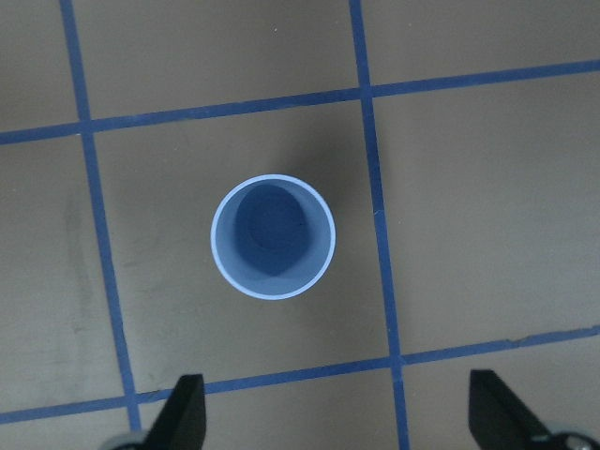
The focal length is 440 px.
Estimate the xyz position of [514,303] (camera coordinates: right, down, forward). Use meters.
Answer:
(0.190, 0.070, 0.389)

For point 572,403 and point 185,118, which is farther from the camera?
point 572,403

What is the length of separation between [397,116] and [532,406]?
0.292 metres

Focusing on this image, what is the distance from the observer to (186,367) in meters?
0.379

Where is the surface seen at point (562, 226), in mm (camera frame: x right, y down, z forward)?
(231, 1, 385)

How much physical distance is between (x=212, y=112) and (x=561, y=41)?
11.87 inches

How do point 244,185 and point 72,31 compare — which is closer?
point 244,185

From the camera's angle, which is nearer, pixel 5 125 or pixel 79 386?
pixel 5 125

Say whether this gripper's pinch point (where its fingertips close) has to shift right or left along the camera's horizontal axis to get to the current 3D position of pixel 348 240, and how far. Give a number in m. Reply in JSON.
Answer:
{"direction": "right", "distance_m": 0.028}

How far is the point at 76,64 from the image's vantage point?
0.351 meters

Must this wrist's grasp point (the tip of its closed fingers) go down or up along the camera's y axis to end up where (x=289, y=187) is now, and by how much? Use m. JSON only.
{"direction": "up", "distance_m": 0.086}

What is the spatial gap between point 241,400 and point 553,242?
31.0cm

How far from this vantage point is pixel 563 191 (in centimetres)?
38.2

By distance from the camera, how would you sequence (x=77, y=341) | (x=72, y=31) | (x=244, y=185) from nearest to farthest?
(x=244, y=185), (x=72, y=31), (x=77, y=341)

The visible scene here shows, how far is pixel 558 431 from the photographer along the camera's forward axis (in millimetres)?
403

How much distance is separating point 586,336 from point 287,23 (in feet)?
1.254

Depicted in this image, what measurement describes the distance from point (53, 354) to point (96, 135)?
0.190 m

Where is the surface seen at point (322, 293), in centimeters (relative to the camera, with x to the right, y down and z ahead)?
(1.8, 6.0, 38.0)

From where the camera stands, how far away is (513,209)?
1.250ft

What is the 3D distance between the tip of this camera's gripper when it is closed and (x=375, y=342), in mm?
237

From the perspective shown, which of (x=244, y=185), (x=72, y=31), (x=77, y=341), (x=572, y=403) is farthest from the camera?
(x=572, y=403)

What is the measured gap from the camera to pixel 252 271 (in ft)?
1.031

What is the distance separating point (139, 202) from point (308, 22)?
0.204m

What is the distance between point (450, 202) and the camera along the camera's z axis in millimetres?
377

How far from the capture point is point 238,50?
0.356m

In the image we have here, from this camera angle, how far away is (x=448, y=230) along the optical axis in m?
0.380

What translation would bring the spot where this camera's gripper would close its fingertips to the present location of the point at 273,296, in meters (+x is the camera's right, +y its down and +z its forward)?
(-0.030, -0.013, 0.114)
